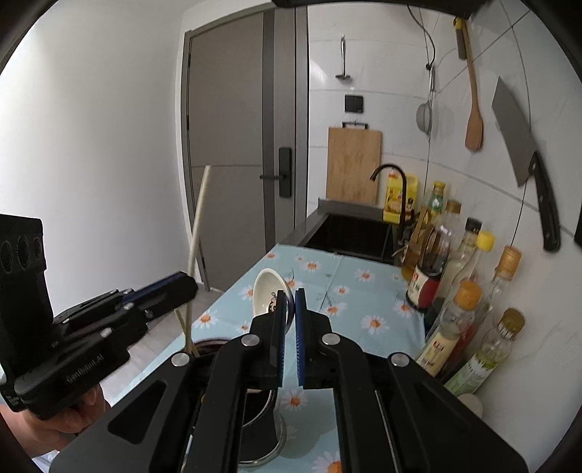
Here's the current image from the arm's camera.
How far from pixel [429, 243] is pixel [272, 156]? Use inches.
38.5 inches.
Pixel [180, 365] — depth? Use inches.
2.4 inches.
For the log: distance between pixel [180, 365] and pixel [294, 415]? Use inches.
11.3 inches.
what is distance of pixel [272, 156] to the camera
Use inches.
46.2 inches.
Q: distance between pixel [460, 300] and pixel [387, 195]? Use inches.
32.7 inches.
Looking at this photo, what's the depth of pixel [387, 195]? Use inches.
37.4 inches.
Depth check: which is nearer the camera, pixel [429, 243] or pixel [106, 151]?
Pixel [429, 243].
